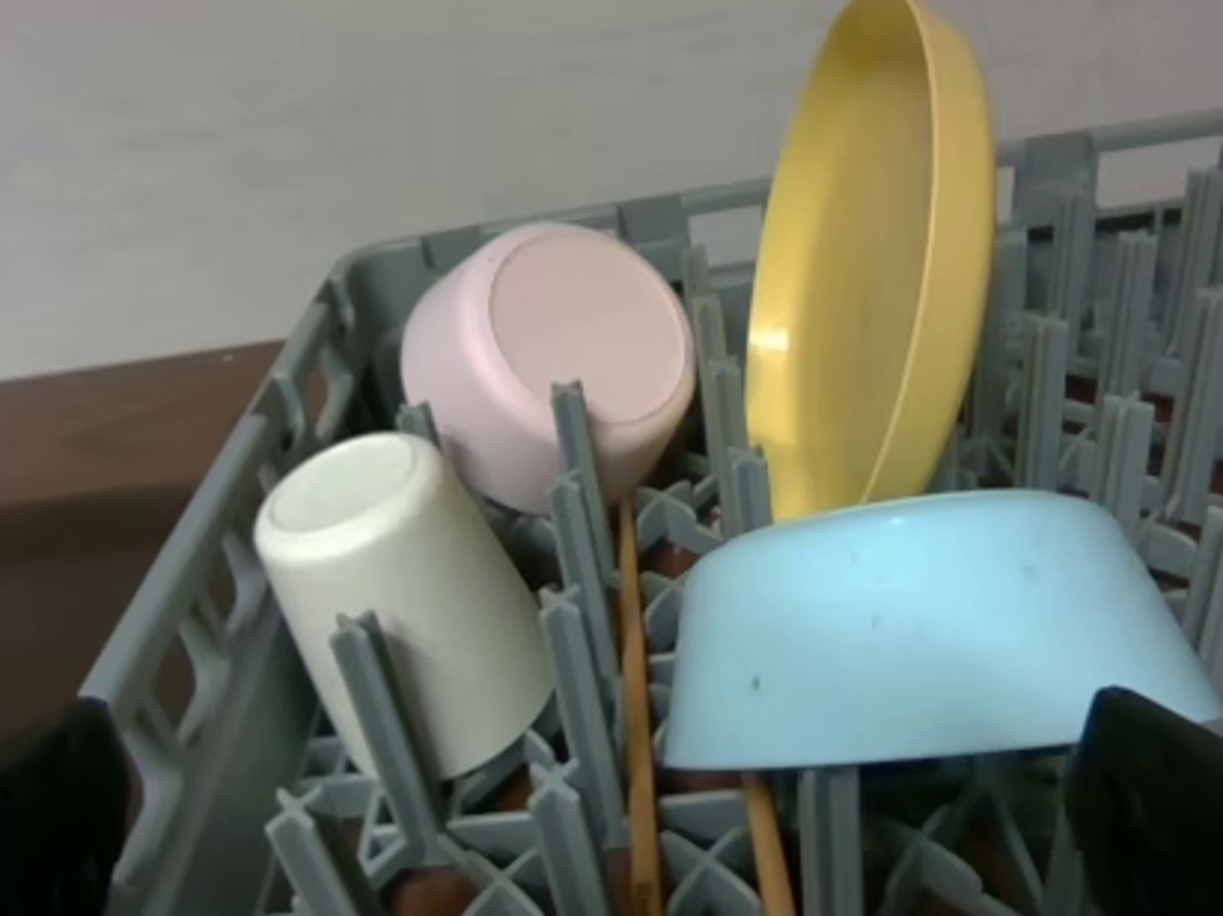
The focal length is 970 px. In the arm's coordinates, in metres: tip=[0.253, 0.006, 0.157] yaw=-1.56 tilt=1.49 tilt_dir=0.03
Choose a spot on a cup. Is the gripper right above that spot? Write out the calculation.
Cup: at (373, 539)
Where the gripper would land: below the picture
Offset right in the picture ~ -0.068 m
Offset up in the picture ~ 0.139 m
Picture right, in the arm's axes = (cos(yaw), sin(yaw)) = (cos(-1.56), sin(-1.56)) = (0.011, -1.000)
Picture up, in the arm's axes = (-sin(yaw), cos(yaw)) = (1.000, 0.011)
Move = offset right * picture right + offset up * picture up = -0.068 * (0.011, -1.000) + 0.139 * (1.000, 0.011) = (0.138, 0.070) m
New position = tip + move = (0.253, 0.006) + (0.138, 0.070) = (0.391, 0.076) m
Length of the move = sqrt(0.138**2 + 0.070**2) = 0.155 m
Lined up (within 0.02 m)? 0.155 >= 0.02, so no
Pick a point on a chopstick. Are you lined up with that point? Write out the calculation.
Chopstick: at (644, 831)
Where the gripper would land: below the picture
Offset right in the picture ~ -0.011 m
Offset up in the picture ~ 0.104 m
Picture right, in the arm's axes = (cos(yaw), sin(yaw)) = (cos(-1.56), sin(-1.56)) = (0.011, -1.000)
Picture up, in the arm's axes = (-sin(yaw), cos(yaw)) = (1.000, 0.011)
Move = offset right * picture right + offset up * picture up = -0.011 * (0.011, -1.000) + 0.104 * (1.000, 0.011) = (0.104, 0.012) m
New position = tip + move = (0.253, 0.006) + (0.104, 0.012) = (0.357, 0.018) m
Length of the move = sqrt(0.104**2 + 0.012**2) = 0.105 m
Lined up (within 0.02 m)? 0.105 >= 0.02, so no
